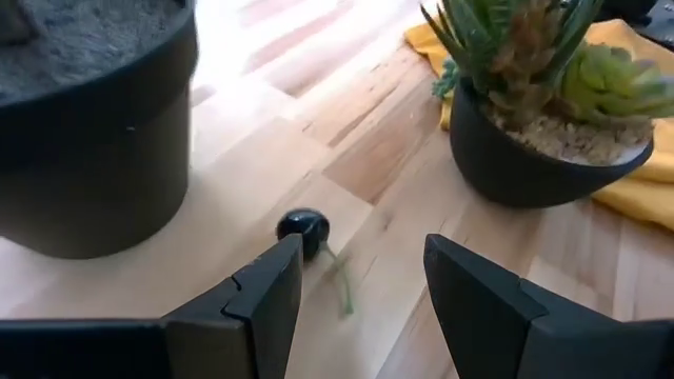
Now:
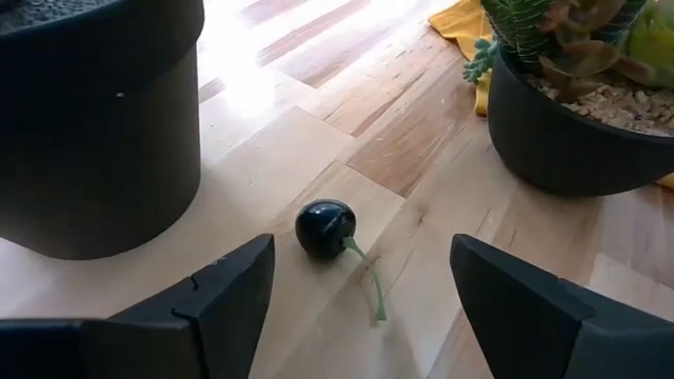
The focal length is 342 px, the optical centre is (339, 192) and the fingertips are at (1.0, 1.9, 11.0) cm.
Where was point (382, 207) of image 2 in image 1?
[352, 214]
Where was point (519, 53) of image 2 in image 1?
[474, 85]
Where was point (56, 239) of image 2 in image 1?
[58, 242]
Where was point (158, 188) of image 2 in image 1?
[153, 197]
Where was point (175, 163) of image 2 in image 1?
[169, 175]
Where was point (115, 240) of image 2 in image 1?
[111, 242]
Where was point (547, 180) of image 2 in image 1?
[498, 193]
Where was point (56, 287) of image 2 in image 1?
[56, 285]
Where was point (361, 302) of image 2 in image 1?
[332, 298]
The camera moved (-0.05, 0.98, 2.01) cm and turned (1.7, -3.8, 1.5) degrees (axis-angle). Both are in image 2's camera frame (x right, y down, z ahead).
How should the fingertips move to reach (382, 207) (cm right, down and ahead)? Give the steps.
Same point in image 1: (352, 214)
Lens distortion: small
Corrected for the turn = (352, 214) rotated by (-1.7, 3.8, -1.5) degrees = (376, 224)
Parallax in y = 224 - 207 = 17 px
Pixels from centre = 224 - 192 = 32 px
Depth = (focal length * move down - pixels from centre * move ahead) / parallax = (342 * 0.98 - 32 * 2.01) / 17 = (335.16 - 64.32) / 17 = 270.84 / 17 = 15.9 cm
Right of the camera = (x - centre x) * depth / focal length = (382 - 339) * 15.9 / 342 = 2.0 cm
Down from the camera = (y - centre y) * depth / focal length = (207 - 192) * 15.9 / 342 = 0.7 cm
Offset = (right, down, depth) - fingertips = (2.0, 0.7, 15.9) - (1.0, 1.9, 11.0) = (1.0, -1.2, 4.9) cm
Would closing now pinch that exact spot? no
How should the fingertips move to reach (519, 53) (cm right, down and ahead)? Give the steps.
Same point in image 1: (474, 85)
Lens distortion: small
Corrected for the turn = (474, 85) rotated by (-1.7, 3.8, -1.5) degrees = (497, 89)
Parallax in y = 89 - 53 = 36 px
Pixels from centre = 89 - 192 = -103 px
Depth = (focal length * move down - pixels from centre * move ahead) / parallax = (342 * 0.98 - (-103) * 2.01) / 36 = (335.16 - (-207.03)) / 36 = 542.19 / 36 = 15.1 cm
Right of the camera ≈ 8.1 cm
Down from the camera ≈ -6.2 cm
Offset = (right, down, depth) - fingertips = (8.1, -6.2, 15.1) - (1.0, 1.9, 11.0) = (7.1, -8.1, 4.1) cm
Would closing now pinch that exact spot? no
